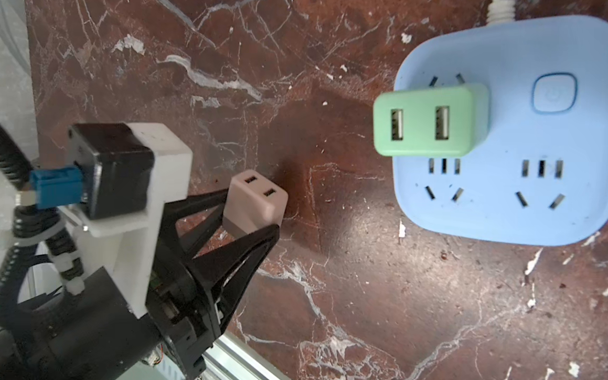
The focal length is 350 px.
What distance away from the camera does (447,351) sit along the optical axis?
24.7 cm

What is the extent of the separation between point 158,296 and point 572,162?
21.3 centimetres

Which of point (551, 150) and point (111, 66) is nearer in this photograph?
point (551, 150)

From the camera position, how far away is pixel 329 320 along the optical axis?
0.965 feet

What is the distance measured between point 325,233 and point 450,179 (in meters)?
0.111

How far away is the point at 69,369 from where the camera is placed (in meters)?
0.175

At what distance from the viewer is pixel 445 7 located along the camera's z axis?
0.202m

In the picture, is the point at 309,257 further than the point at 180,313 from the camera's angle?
Yes

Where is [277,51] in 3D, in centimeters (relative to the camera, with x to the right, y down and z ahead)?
(-2.1, -9.6, 26.3)

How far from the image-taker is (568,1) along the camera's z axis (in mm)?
177

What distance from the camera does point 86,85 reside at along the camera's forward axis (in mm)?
401

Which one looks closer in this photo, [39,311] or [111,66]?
[39,311]

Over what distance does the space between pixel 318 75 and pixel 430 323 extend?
0.179m

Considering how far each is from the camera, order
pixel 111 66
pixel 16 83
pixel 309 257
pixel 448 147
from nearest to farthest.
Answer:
pixel 448 147 → pixel 309 257 → pixel 111 66 → pixel 16 83

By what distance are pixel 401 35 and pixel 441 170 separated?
0.082 meters

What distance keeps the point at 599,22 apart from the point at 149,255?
22.2 cm

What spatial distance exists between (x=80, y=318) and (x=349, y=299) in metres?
0.183

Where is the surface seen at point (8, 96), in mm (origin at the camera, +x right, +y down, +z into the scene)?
(-452, -133, 520)

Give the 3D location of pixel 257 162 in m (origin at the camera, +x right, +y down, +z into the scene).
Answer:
(-0.040, -0.021, 0.296)

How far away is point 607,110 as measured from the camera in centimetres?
15.5

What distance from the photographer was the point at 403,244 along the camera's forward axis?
0.808 feet

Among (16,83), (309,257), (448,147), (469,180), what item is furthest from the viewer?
(16,83)

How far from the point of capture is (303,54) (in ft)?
0.828
